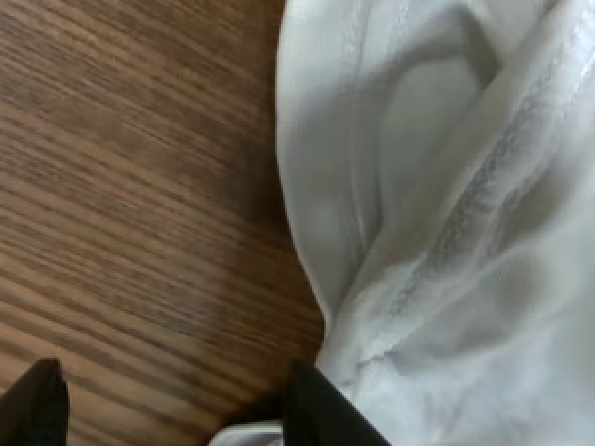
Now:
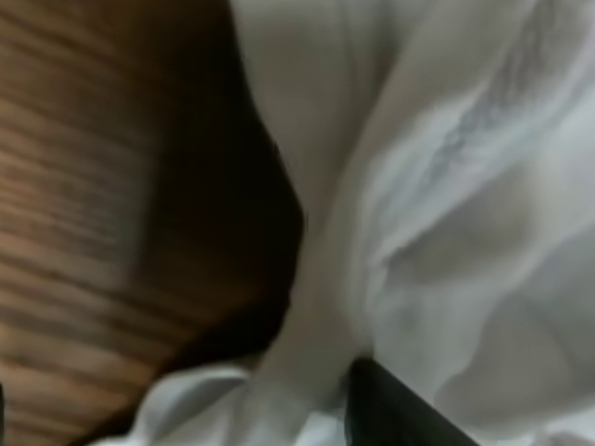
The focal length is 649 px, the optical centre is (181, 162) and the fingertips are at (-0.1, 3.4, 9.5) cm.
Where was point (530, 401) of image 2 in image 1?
out of view
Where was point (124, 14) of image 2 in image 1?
[214, 184]
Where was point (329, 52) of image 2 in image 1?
[344, 215]
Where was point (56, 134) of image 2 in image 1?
[166, 252]
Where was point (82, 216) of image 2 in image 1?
[177, 304]
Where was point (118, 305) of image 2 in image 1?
[195, 368]
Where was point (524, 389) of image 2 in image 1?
out of view
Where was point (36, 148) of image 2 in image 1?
[153, 260]
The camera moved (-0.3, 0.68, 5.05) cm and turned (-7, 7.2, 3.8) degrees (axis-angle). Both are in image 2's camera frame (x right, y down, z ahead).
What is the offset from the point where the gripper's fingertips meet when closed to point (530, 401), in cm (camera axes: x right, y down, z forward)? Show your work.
In image 1: out of view, so can't triangulate
Depth: about 9.4 cm
Right of the camera = (x - centre x) * depth / focal length = (530 - 181) * 9.4 / 649 = 5.1 cm
Down from the camera = (y - centre y) * depth / focal length = (401 - 162) * 9.4 / 649 = 3.5 cm
Offset = (right, down, depth) - fingertips = (5.1, 3.5, 9.4) - (-0.1, 3.4, 9.5) = (5.2, 0.1, -0.1) cm
Between the fingers? no
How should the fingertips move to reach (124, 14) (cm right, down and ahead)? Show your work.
In image 1: (214, 184)
Lens distortion: small
Without the rotation = (214, 184) rotated by (7, -7.2, -3.8) degrees = (131, 105)
Disparity in y = 105 - 14 = 91 px
Pixels from centre = 105 - 162 = -57 px
Depth = (focal length * move down - pixels from centre * move ahead) / disparity = (649 * 0.68 - (-57) * 5.05) / 91 = (441.32 - (-287.85)) / 91 = 729.17 / 91 = 8.0 cm
Right of the camera = (x - centre x) * depth / focal length = (124 - 181) * 8.0 / 649 = -0.7 cm
Down from the camera = (y - centre y) * depth / focal length = (14 - 162) * 8.0 / 649 = -1.8 cm
Offset = (right, down, depth) - fingertips = (-0.7, -1.8, 8.0) - (-0.1, 3.4, 9.5) = (-0.6, -5.2, -1.5) cm
Between the fingers? no
